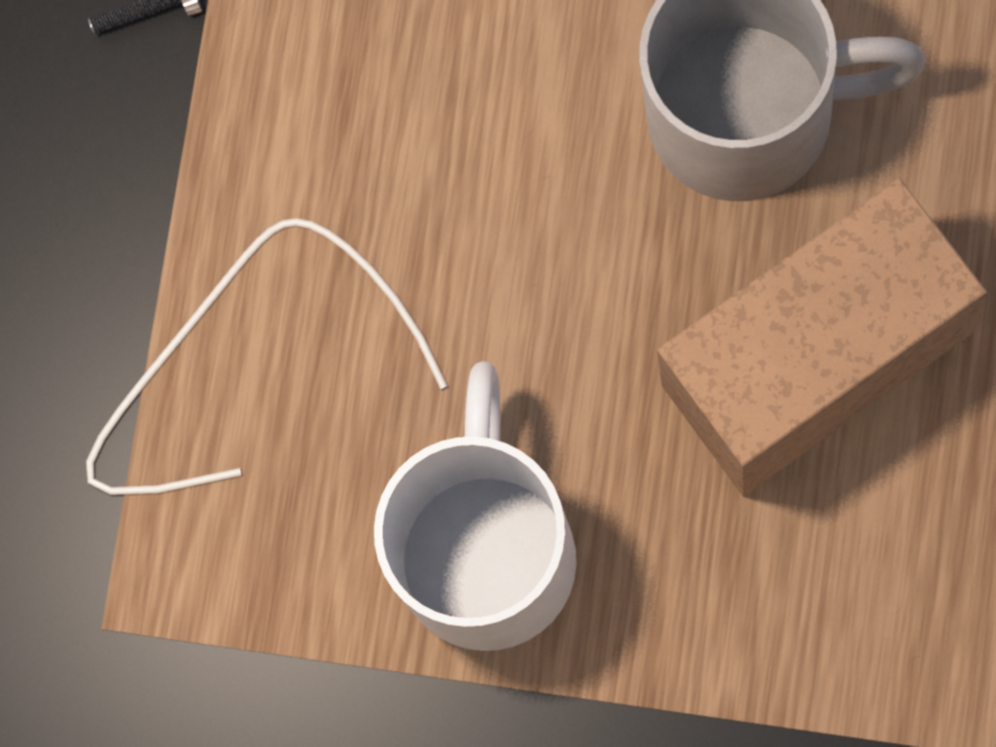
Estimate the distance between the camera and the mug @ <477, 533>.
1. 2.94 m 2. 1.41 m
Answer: 2.
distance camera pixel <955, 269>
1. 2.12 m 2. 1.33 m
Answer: 2.
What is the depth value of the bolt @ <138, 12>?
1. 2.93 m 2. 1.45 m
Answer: 2.
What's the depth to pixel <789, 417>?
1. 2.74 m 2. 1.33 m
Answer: 2.
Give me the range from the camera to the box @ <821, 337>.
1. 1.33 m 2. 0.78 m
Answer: 1.
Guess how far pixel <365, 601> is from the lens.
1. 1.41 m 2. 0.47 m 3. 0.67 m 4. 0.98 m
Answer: 1.
